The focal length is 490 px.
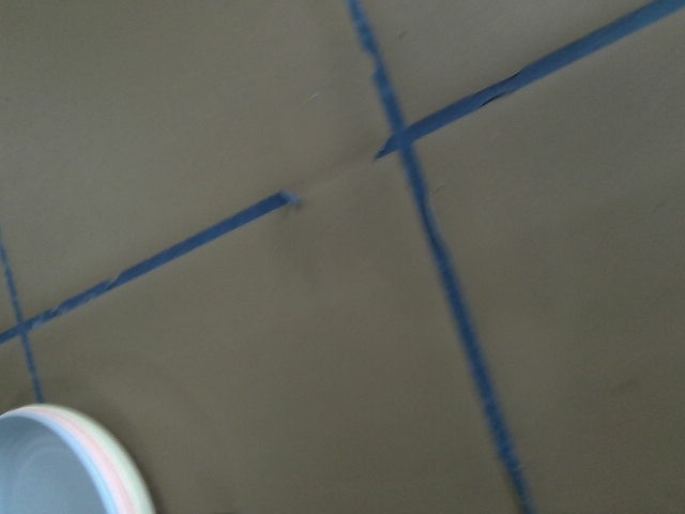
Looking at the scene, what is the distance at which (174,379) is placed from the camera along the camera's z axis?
378 millimetres

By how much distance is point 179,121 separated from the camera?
0.370 m

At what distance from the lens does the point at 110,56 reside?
39.7cm

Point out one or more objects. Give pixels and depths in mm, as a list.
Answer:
- pink plate [95,455]: 358 mm

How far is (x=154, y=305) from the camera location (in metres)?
0.385

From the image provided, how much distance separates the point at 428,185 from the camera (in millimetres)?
294

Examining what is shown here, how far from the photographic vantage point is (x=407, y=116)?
0.297 m

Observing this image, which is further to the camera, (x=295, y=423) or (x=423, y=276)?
(x=295, y=423)

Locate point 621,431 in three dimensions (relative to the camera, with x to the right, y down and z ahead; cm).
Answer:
(14.3, 9.1, 25.5)

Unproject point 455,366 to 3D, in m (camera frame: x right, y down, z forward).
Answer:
(0.066, 0.065, 0.291)

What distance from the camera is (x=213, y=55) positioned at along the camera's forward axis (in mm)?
355

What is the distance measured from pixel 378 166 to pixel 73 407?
337 millimetres

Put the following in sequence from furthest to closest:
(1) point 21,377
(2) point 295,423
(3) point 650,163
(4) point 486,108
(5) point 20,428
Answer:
(1) point 21,377 → (5) point 20,428 → (2) point 295,423 → (4) point 486,108 → (3) point 650,163

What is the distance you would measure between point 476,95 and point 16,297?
436mm

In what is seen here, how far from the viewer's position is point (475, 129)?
28.0 cm

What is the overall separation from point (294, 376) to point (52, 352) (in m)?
0.245

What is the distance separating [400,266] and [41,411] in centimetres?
31.2

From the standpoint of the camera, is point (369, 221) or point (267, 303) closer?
point (369, 221)
